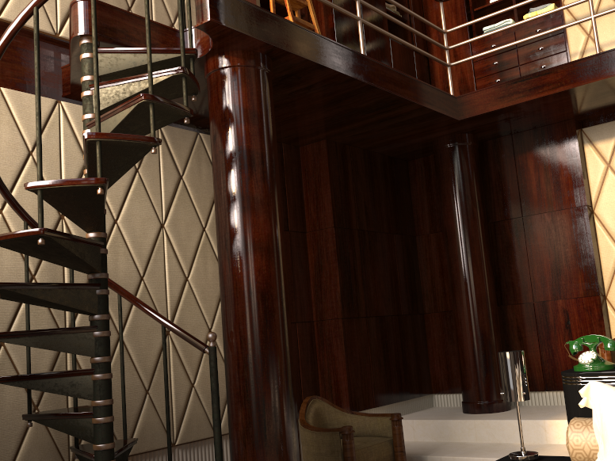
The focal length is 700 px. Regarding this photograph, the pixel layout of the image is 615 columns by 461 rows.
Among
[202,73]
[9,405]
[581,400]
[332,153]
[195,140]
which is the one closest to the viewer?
[581,400]

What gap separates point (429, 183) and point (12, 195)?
10.7ft

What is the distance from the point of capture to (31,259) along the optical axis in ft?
10.8

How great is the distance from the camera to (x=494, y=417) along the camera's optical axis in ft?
14.5

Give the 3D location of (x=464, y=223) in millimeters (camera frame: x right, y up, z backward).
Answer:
(1085, 47, -4832)

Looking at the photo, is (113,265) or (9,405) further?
(113,265)

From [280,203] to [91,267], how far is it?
891mm

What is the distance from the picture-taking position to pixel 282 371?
3063 mm

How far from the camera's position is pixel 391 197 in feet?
17.4

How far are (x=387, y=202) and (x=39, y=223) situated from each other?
10.3ft

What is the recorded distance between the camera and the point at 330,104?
13.4ft

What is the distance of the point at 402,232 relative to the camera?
535cm

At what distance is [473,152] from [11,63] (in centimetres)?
301

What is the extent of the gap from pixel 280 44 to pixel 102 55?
788 mm

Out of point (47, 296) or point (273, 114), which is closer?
point (47, 296)

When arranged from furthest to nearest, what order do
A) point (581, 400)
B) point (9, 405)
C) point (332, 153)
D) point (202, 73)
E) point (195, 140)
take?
1. point (332, 153)
2. point (195, 140)
3. point (202, 73)
4. point (9, 405)
5. point (581, 400)

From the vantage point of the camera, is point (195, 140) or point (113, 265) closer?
point (113, 265)

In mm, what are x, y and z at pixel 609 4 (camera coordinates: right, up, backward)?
(2070, 1554, -4737)

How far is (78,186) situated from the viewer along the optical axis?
8.26 ft

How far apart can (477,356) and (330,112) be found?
191cm

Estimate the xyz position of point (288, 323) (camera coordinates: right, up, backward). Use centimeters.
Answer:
(-8, -42, -316)

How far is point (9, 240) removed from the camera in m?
2.52

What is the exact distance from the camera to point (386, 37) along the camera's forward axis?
5.26 meters
